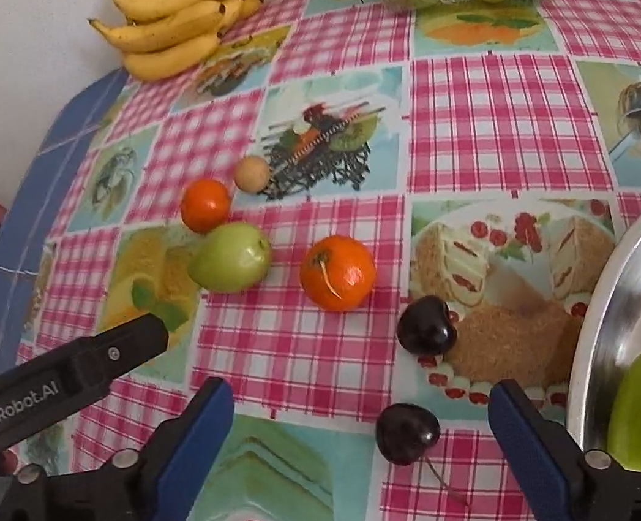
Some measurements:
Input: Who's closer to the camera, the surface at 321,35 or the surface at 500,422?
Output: the surface at 500,422
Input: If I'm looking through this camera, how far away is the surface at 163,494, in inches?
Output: approximately 2.5 in
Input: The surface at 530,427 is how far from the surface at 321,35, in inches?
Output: approximately 14.2 in
